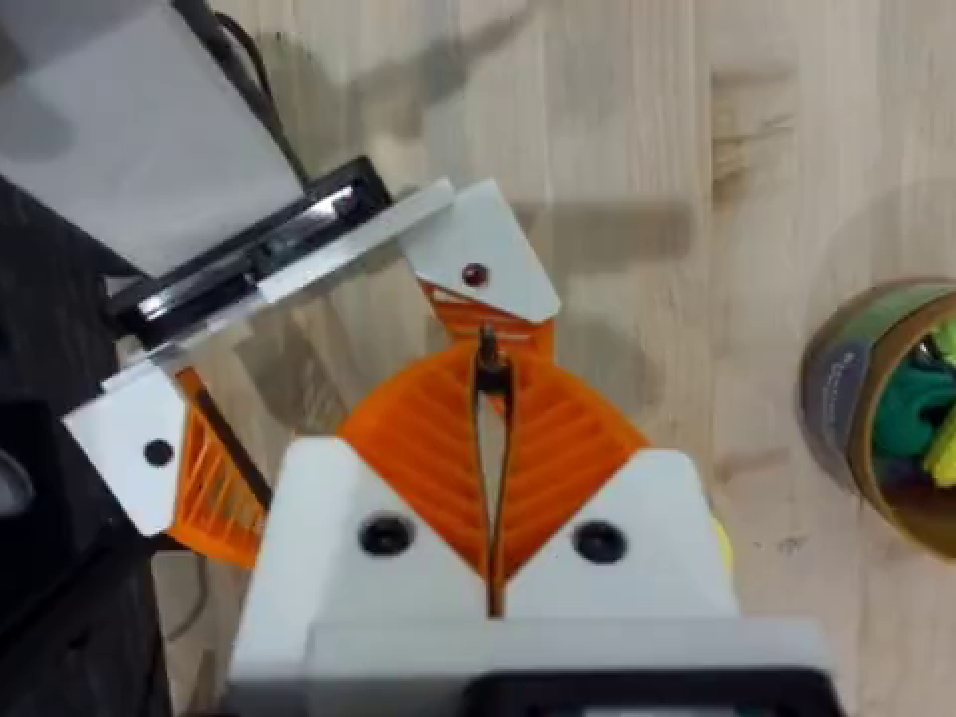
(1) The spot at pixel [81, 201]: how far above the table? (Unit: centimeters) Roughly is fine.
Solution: Its height is 24 cm.
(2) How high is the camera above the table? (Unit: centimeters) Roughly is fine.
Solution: It's 43 cm up.
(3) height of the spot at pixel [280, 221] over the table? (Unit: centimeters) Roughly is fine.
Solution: It's 19 cm up.
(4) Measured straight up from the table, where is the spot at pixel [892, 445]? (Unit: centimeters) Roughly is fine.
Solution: Its height is 5 cm.
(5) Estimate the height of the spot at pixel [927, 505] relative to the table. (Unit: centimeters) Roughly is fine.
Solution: It's 5 cm up.
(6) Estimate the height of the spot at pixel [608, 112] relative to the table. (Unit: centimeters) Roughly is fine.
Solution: Its height is 0 cm.
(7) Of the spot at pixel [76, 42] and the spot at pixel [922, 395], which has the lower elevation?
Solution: The spot at pixel [922, 395] is lower.
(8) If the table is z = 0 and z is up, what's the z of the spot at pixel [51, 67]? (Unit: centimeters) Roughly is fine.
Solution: Its height is 27 cm.
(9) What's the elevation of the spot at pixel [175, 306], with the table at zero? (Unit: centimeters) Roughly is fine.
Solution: Its height is 19 cm.
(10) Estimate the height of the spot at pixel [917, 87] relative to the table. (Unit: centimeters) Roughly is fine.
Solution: It's 0 cm up.
